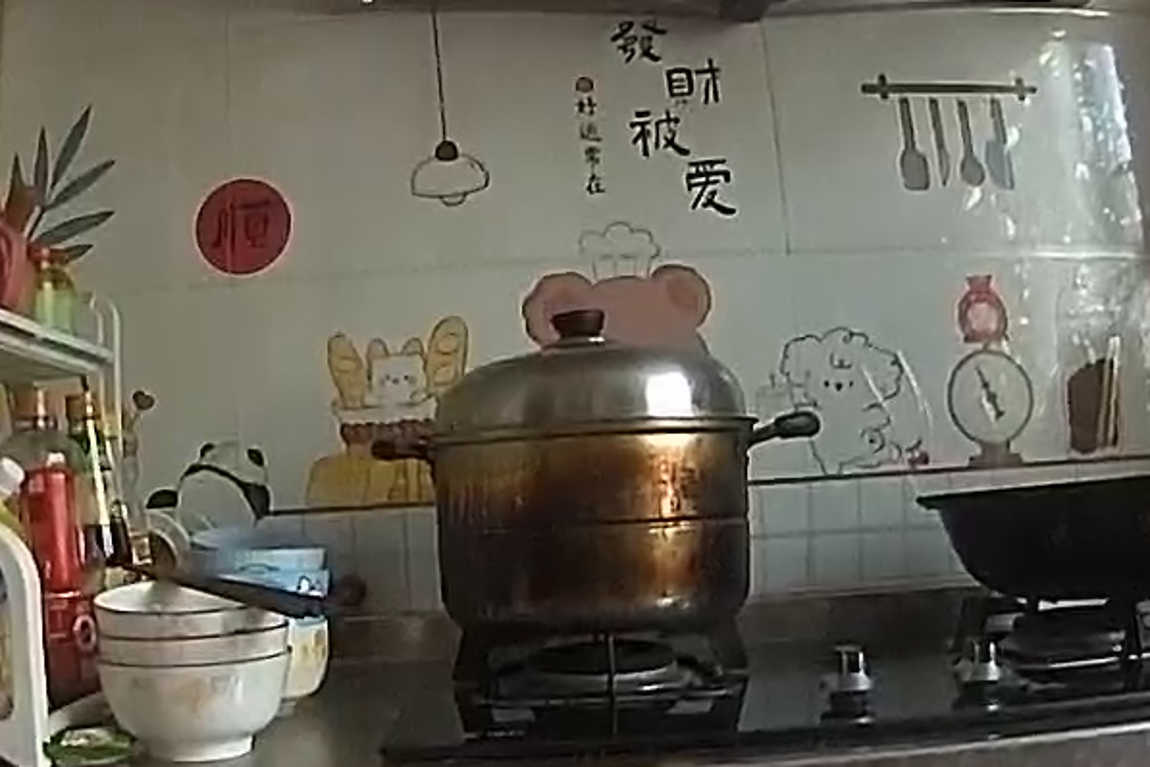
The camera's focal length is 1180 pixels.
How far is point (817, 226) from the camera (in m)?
1.175
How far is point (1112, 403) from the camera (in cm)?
113.2
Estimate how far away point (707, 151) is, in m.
1.189
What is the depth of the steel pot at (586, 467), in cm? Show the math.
Physical size ≈ 26.2 cm
Edges: (433, 432), (748, 561)
Apparent size = √((748 - 433)² + (561 - 432)²) = 340 px
Distance = focal length × physical size / apparent size = 1180 × 26.2 / 340 = 90.9 cm
